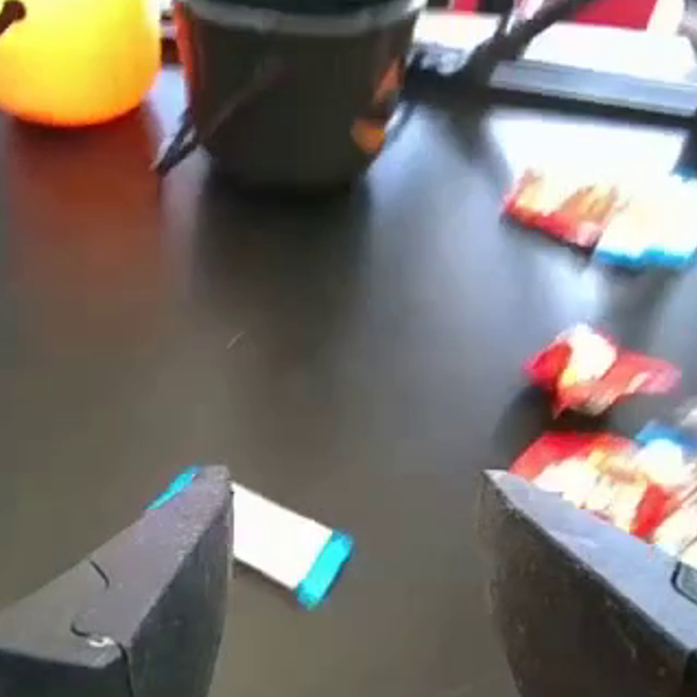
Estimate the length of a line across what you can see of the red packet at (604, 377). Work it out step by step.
True size ≈ 4.2 cm
Endpoints: (589, 329), (613, 404)
Size in the image = √((613 − 589)² + (404 − 329)²) = 79 px
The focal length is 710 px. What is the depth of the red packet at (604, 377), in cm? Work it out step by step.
Depth = focal length × true size ÷ size in the image = 710 × 4.2 ÷ 79 = 37.7 cm
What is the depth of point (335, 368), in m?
0.416
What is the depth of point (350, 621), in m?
0.314
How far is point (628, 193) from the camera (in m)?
0.505
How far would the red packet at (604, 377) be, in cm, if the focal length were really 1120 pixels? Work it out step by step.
Depth = focal length × true size ÷ size in the image = 1120 × 4.2 ÷ 79 = 59.5 cm
